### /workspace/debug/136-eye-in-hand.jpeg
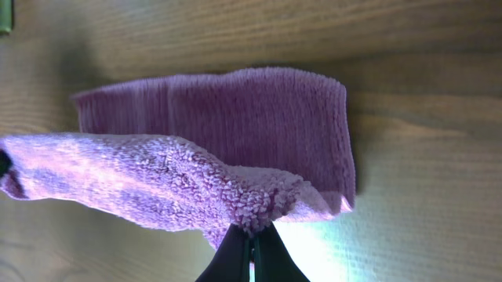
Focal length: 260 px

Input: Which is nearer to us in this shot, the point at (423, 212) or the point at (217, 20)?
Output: the point at (423, 212)
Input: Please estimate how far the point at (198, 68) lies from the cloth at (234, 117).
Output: 6.2 cm
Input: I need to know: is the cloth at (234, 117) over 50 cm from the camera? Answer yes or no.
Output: no
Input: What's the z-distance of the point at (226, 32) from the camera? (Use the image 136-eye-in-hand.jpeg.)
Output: 21.6 cm
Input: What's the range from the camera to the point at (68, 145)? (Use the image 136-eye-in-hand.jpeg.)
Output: 18.9 cm
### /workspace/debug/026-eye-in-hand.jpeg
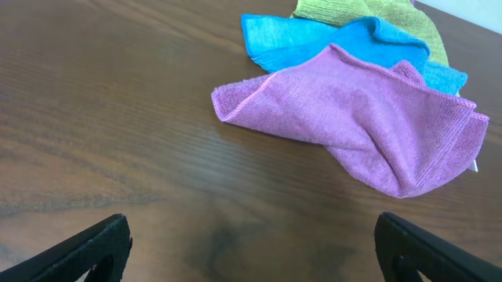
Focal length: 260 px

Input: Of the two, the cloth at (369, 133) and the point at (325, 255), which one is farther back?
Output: the cloth at (369, 133)
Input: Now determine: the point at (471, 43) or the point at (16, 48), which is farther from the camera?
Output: the point at (471, 43)
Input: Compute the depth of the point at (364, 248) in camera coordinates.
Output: 20.8 cm
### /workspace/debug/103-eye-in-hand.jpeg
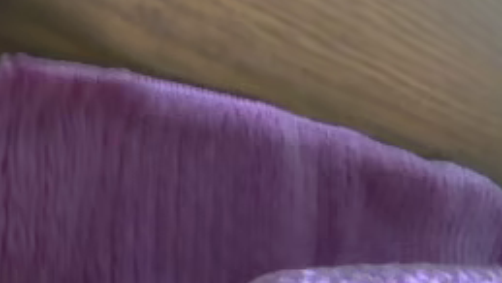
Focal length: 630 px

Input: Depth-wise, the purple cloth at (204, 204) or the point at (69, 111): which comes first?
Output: the point at (69, 111)
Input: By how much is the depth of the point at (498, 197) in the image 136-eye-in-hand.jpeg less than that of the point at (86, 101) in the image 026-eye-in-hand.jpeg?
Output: 7.0 cm
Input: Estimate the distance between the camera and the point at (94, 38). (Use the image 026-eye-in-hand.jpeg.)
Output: 24.8 cm
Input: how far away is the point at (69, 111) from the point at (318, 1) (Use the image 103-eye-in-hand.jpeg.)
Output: 12.9 cm
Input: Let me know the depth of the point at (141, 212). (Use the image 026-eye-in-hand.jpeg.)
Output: 17.9 cm
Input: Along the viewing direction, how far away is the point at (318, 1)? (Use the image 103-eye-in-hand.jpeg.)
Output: 25.8 cm
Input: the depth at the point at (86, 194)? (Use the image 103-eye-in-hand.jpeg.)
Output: 16.7 cm
